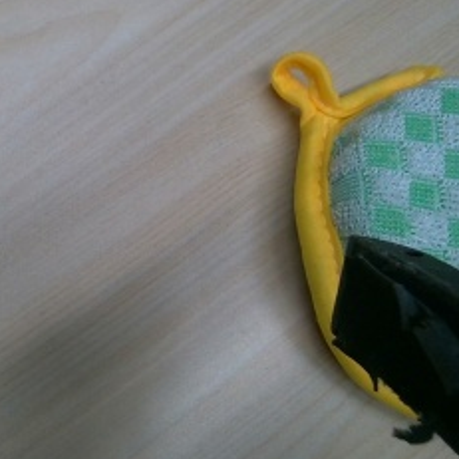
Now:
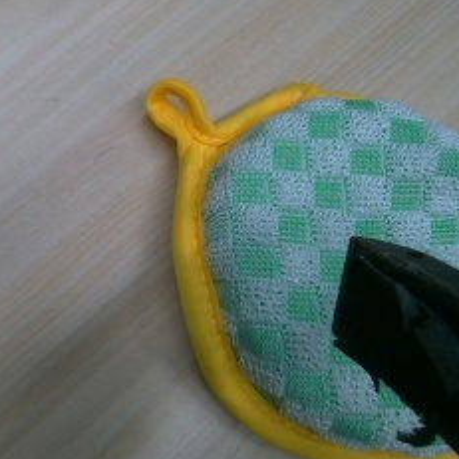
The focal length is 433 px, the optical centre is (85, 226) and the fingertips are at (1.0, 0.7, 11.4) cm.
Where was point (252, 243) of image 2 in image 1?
[384, 204]
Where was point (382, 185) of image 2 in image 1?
out of view
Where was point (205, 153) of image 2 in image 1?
[329, 124]
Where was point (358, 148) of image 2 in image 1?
out of view
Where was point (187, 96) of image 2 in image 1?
[315, 69]
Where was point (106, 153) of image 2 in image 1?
[227, 120]
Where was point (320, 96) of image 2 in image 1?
[451, 76]
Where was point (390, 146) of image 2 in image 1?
out of view
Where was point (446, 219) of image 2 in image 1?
out of view
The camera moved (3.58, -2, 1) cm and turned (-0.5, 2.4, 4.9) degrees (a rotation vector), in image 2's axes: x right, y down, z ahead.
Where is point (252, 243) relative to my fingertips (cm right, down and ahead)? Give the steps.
In image 1: (384, 204)
Lens distortion: small
Corrected for the turn = (384, 204) rotated by (0.5, -2.4, -4.9) degrees = (355, 177)
Shift in x = 355 - 252 = 103 px
Pixels from centre = 355 - 85 = 270 px
Depth = (focal length × move right - pixels from centre × move ahead) / shift = (433 × 3.58 - 270 × 1) / 103 = (1550.14 - 270) / 103 = 1280.14 / 103 = 12.4 cm
Right of the camera = (x - centre x) × depth / focal length = (252 - 85) × 12.4 / 433 = 4.8 cm
Down from the camera = (y - centre y) × depth / focal length = (243 - 226) × 12.4 / 433 = 0.5 cm
Offset = (right, down, depth) - fingertips = (4.8, 0.5, 12.4) - (1.0, 0.7, 11.4) = (3.8, -0.2, 1.0) cm
Between the fingers? maybe
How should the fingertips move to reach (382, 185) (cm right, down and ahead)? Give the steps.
In image 1: out of view, so can't triangulate
Estimated depth ≈ 12.7 cm
Right of the camera = (x - centre x) × depth / focal length = (382 - 85) × 12.7 / 433 = 8.7 cm
Down from the camera = (y - centre y) × depth / focal length = (185 - 226) × 12.7 / 433 = -1.2 cm
Offset = (right, down, depth) - fingertips = (8.7, -1.2, 12.7) - (1.0, 0.7, 11.4) = (7.7, -1.9, 1.3) cm
Between the fingers? no
